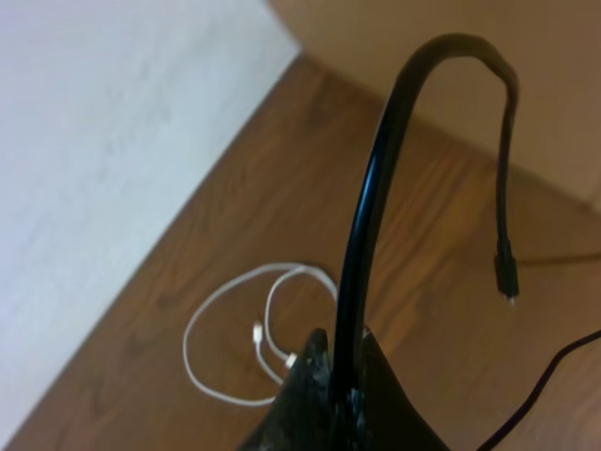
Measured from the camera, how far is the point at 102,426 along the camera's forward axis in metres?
0.568

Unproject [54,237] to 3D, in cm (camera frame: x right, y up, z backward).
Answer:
(-28.9, -1.4, -50.0)

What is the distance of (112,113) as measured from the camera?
462 millimetres

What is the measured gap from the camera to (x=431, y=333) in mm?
406

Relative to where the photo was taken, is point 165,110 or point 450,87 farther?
point 165,110

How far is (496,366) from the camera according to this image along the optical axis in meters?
0.371

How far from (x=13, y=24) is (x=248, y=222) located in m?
0.307

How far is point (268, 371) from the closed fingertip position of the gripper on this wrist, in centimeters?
40.5

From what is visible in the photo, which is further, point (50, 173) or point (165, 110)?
point (165, 110)

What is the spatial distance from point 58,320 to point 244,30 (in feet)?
1.488

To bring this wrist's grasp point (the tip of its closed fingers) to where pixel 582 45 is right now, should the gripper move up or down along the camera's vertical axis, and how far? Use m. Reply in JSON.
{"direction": "up", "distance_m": 0.134}

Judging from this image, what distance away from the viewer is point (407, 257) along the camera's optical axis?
43.9cm

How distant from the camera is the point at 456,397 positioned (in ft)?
1.243

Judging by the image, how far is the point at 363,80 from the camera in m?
0.498

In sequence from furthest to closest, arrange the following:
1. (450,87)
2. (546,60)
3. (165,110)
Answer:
(165,110), (450,87), (546,60)

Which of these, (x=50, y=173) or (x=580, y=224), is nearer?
(x=580, y=224)

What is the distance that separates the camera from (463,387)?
1.241ft

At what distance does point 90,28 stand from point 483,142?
1.338ft

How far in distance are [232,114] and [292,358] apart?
13.12 inches

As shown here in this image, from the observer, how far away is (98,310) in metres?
0.607

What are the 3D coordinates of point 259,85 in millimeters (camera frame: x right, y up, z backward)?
(-56, 196, -574)

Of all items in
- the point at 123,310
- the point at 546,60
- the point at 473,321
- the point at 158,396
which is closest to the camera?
the point at 546,60

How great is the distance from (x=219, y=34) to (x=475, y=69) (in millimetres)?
312

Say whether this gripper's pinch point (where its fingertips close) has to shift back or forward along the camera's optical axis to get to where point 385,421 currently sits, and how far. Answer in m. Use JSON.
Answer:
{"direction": "back", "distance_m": 0.034}

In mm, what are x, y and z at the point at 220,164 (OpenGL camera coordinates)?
(-114, 89, -601)

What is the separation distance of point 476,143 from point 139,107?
38.2cm

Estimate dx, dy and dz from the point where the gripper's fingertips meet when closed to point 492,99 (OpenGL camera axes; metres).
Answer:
(0.156, 0.141, -0.237)
